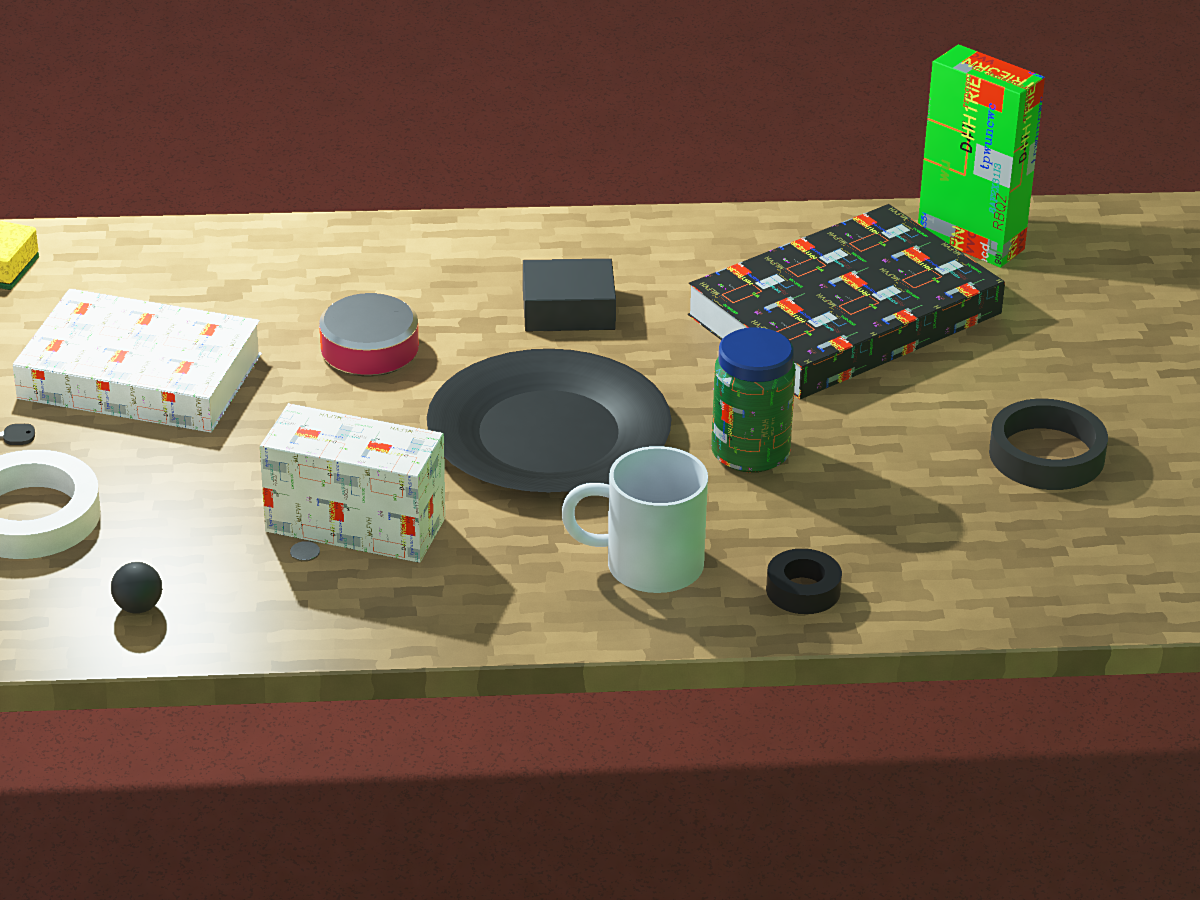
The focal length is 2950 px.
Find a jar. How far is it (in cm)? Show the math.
Pixel: (753, 400)
Edge pixels: (748, 472), (757, 327)
Apparent size = sqrt((757 - 748)**2 + (472 - 327)**2) = 145 px
True size ~ 11.9 cm
Depth = focal length * true size / apparent size = 2950 * 11.9 / 145 = 242.1 cm
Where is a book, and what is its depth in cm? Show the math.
Pixel: (138, 360)
Edge pixels: (30, 342), (245, 377)
Apparent size = sqrt((245 - 30)**2 + (377 - 342)**2) = 218 px
True size ~ 18.4 cm
Depth = focal length * true size / apparent size = 2950 * 18.4 / 218 = 249.0 cm
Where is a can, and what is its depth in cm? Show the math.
Pixel: (369, 334)
Edge pixels: (320, 335), (418, 335)
Apparent size = 418 - 320 = 98 px
True size ~ 8.4 cm
Depth = focal length * true size / apparent size = 2950 * 8.4 / 98 = 252.9 cm
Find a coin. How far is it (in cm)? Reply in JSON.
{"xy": [305, 551], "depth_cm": 233.6}
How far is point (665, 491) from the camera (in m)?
2.34
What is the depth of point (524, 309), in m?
2.59
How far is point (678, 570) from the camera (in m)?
2.29
